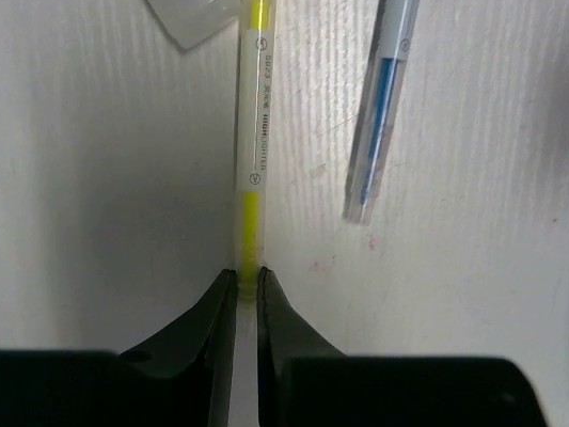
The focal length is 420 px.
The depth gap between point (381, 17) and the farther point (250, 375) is 2.6 centimetres.
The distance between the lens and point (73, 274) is 14.4 centimetres.
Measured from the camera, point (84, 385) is 3.1 centimetres away.
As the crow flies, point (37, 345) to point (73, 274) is 3.3 centimetres.
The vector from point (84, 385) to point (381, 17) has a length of 13.5 centimetres.
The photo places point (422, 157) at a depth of 14.6 centimetres.
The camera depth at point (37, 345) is 14.9 centimetres.
